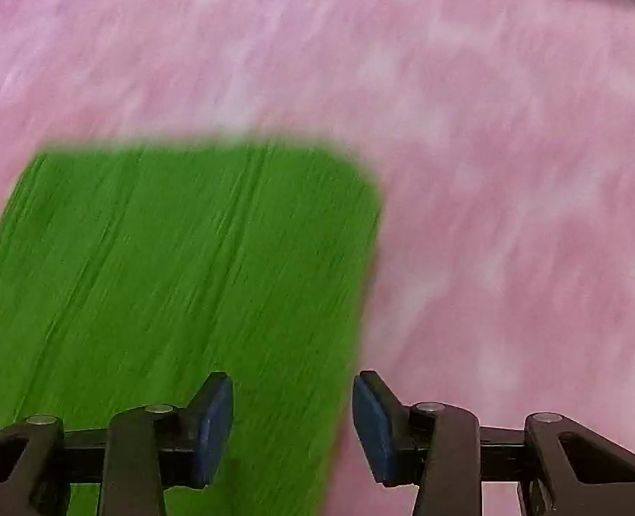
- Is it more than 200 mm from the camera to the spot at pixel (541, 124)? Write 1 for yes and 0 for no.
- 1
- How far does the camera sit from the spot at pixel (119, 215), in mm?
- It's 261 mm away.
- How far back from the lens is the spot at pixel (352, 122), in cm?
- Approximately 41.4 cm.
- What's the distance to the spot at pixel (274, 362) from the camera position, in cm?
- 21.0 cm, roughly.
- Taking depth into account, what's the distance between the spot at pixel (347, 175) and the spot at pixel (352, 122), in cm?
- approx 14.8 cm
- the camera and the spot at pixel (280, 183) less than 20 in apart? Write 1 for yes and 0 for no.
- 1
